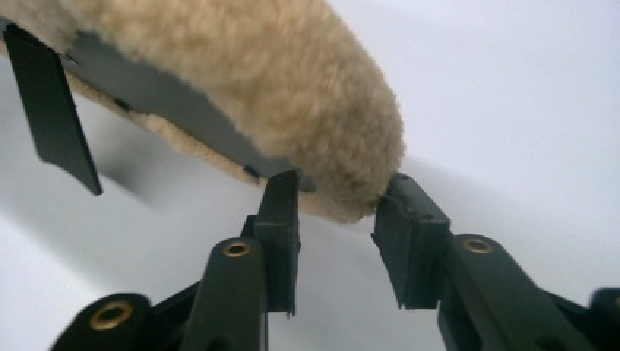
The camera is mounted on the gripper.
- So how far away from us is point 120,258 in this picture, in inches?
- It's about 6.9 in away.
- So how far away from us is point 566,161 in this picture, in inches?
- It's about 7.3 in away.
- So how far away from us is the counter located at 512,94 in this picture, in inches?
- It's about 8.2 in away.
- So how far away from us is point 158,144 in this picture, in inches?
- It's about 8.2 in away.
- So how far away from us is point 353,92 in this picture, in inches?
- It's about 2.6 in away.
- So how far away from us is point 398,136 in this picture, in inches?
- It's about 3.3 in away.
